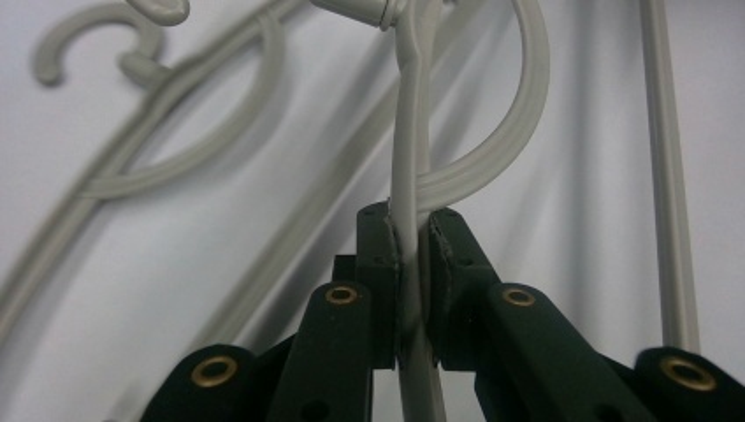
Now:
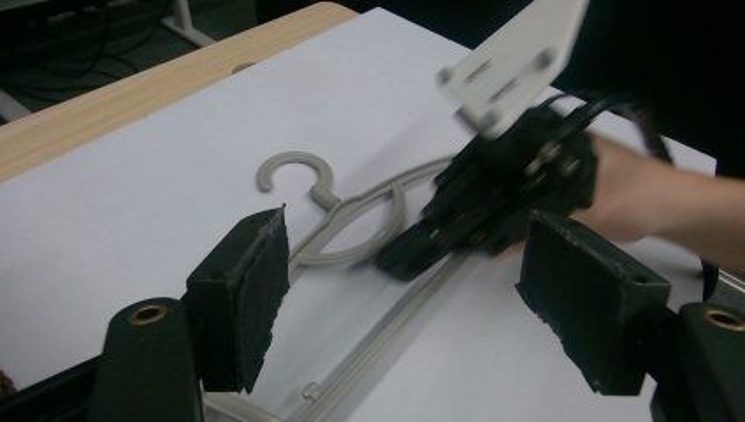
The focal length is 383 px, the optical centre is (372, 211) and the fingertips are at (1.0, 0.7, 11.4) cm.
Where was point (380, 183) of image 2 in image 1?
[233, 24]
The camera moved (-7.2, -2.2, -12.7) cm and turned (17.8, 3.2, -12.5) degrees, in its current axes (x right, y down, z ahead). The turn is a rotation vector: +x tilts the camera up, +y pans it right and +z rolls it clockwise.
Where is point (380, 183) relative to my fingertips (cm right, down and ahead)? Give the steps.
Match in image 1: (233, 24)
Lens distortion: small
Corrected for the turn = (233, 24) rotated by (-17.8, -3.2, 12.5) degrees = (252, 128)
Shift in x = 252 − 380 = -128 px
Pixels from centre = 252 − 372 = -120 px
Depth = (focal length × move right − pixels from centre × move ahead) ÷ shift = (383 × (-7.2) − (-120) × (-12.7)) ÷ (-128) = (-2757.6 − 1524) ÷ (-128) = -4281.6 ÷ (-128) = 33.5 cm
Right of the camera = (x − centre x) × depth ÷ focal length = (380 − 372) × 33.5 ÷ 383 = 0.7 cm
Down from the camera = (y − centre y) × depth ÷ focal length = (183 − 211) × 33.5 ÷ 383 = -2.4 cm
From the fingertips = (right, down, depth) − fingertips = (0.7, -2.4, 33.5) − (1.0, 0.7, 11.4) = (-0.3, -3.1, 22.1) cm
Between the fingers? no
